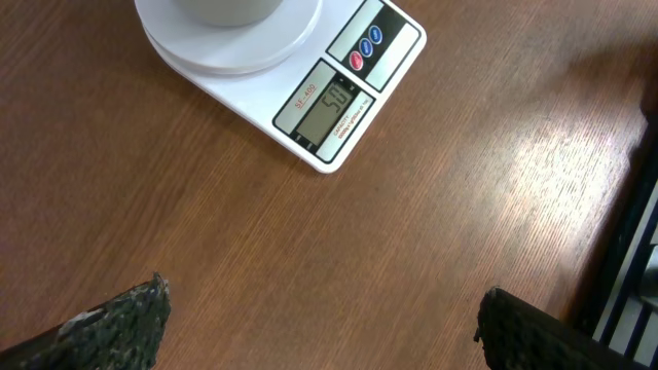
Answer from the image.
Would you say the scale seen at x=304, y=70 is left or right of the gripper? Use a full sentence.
Relative to my fingers, the scale seen at x=304, y=70 is on my left.
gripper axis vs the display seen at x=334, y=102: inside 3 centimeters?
Yes.
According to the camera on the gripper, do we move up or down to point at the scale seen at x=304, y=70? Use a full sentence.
In the wrist camera frame, the gripper points at the scale seen at x=304, y=70 by going up.
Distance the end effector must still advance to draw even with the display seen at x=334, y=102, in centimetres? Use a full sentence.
Ignoring sideways offset, the display seen at x=334, y=102 is ahead of the fingertips along the approach axis by 19.6 centimeters.
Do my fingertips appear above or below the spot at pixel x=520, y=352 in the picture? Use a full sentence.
The fingertips appear above the spot at pixel x=520, y=352 in the picture.
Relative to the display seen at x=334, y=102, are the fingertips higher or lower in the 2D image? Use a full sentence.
In the 2D image, the fingertips appear lower than the display seen at x=334, y=102.
